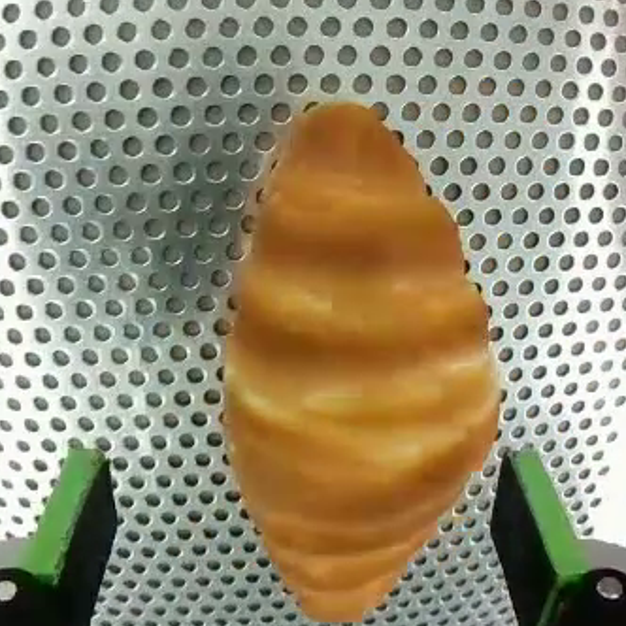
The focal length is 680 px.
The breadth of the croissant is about 6.2 centimetres.
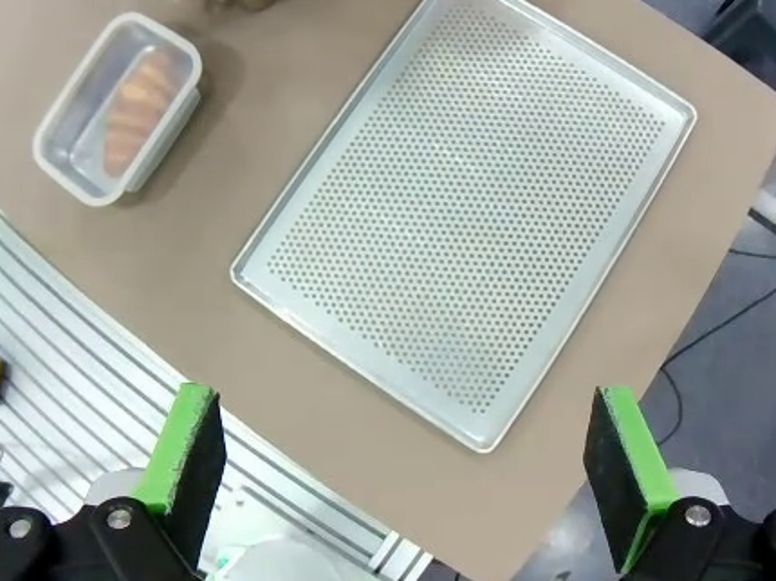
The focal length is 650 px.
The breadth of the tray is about 31.2 centimetres.
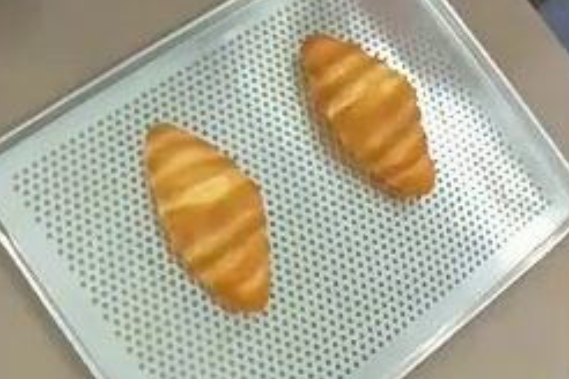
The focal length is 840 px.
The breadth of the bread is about 7.2 centimetres.
